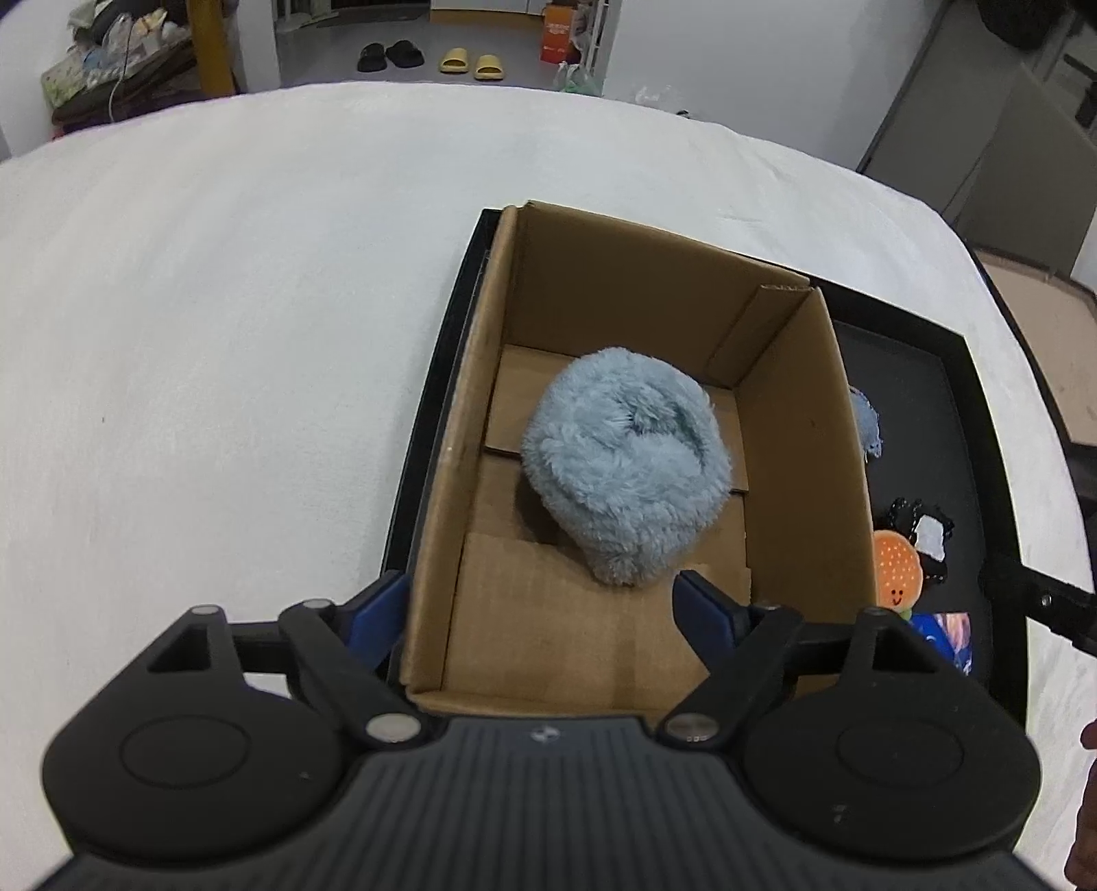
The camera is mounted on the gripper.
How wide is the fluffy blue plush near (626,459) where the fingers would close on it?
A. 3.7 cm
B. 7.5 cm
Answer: B
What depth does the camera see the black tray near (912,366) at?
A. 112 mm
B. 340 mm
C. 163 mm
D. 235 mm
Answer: B
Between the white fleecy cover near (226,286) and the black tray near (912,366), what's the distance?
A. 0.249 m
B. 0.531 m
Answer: B
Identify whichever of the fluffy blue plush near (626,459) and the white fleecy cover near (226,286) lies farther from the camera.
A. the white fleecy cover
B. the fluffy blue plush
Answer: A
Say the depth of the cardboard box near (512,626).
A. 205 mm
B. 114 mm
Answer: A
